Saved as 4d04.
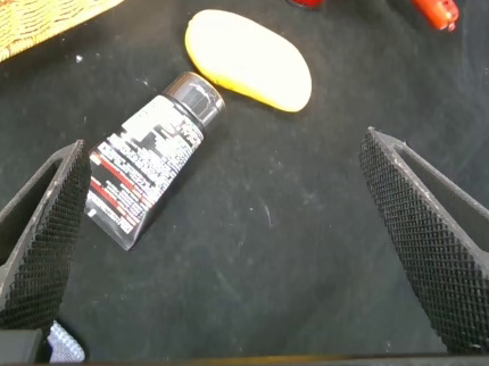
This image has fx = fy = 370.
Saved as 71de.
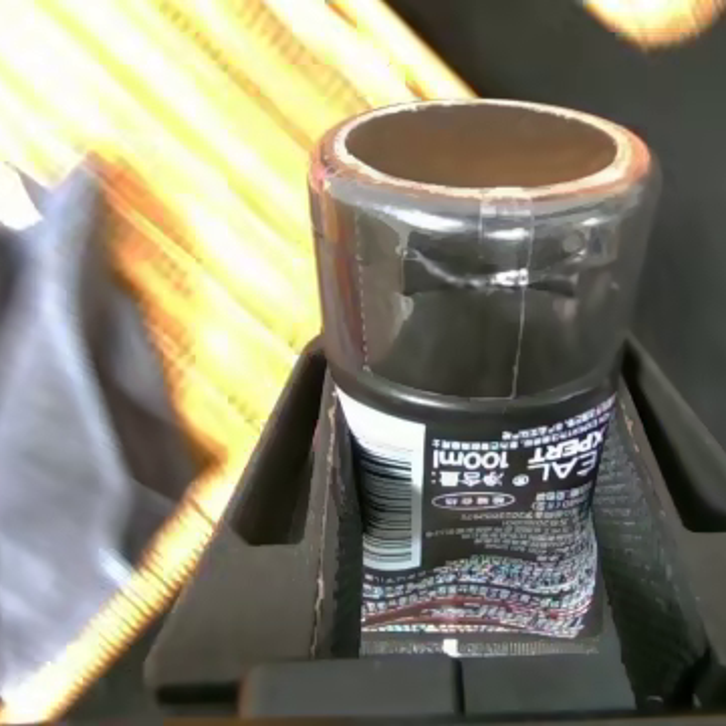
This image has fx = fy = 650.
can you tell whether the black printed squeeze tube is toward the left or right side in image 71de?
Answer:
right
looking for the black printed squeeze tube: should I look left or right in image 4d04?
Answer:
left
